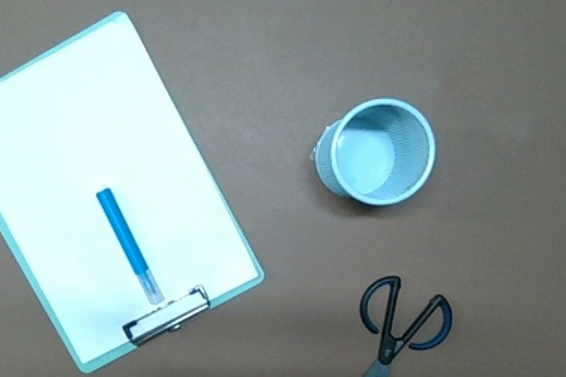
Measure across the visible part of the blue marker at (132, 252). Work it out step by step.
True size ≈ 12.6 cm
Edges: (102, 191), (157, 302)
Size in pixels = sqrt((157 - 102)^2 + (302 - 191)^2) = 124 px
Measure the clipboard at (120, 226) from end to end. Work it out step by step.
True size ≈ 31.1 cm
Edges: (29, 62), (177, 328)
Size in pixels = sqrt((177 - 29)^2 + (328 - 62)^2) = 304 px
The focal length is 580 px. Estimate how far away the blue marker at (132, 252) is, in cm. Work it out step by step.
Distance from the camera = focal length * true size / size in pixels = 580 * 12.6 / 124 = 58.9 cm
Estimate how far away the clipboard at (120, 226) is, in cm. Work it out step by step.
Distance from the camera = focal length * true size / size in pixels = 580 * 31.1 / 304 = 59.3 cm
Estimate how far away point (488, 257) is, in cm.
60.0
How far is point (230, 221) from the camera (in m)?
0.599
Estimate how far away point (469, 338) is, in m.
0.610
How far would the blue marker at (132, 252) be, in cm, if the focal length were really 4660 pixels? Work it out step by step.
Distance from the camera = focal length * true size / size in pixels = 4660 * 12.6 / 124 = 473.5 cm
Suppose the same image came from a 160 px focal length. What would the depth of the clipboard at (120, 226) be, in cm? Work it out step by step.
Distance from the camera = focal length * true size / size in pixels = 160 * 31.1 / 304 = 16.4 cm
